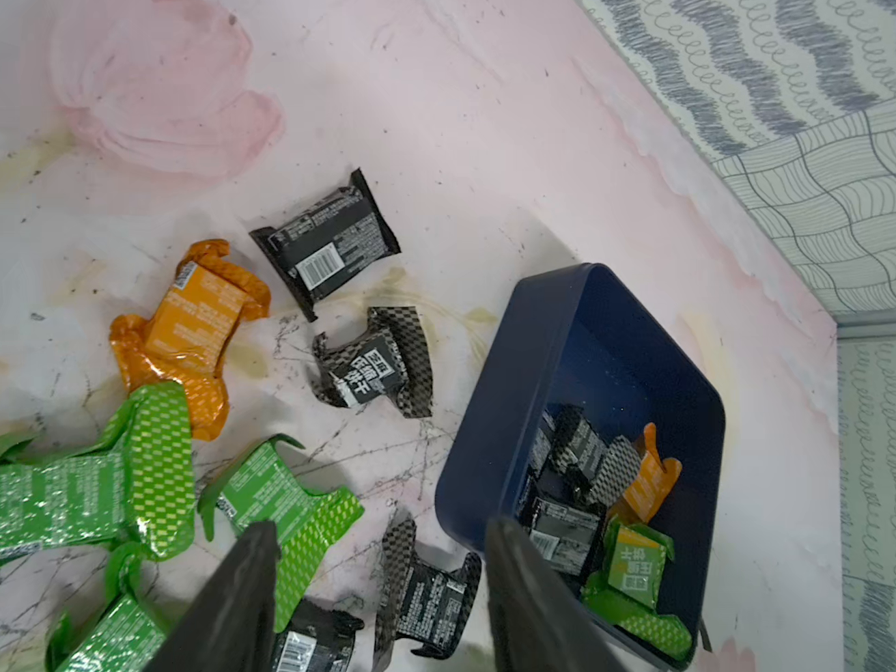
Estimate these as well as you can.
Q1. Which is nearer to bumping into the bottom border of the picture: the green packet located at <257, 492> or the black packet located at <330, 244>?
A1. The green packet

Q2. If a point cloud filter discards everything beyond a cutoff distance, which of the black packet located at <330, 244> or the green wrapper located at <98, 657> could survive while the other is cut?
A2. The green wrapper

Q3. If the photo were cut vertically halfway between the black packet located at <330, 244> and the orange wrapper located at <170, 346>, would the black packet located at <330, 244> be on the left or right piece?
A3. Right

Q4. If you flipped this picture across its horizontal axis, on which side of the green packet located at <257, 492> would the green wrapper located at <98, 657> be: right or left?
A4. Left

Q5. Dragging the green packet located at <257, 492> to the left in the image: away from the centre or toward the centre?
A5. Away from the centre

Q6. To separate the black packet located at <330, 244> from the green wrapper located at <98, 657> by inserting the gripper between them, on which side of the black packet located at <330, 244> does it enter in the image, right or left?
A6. Left

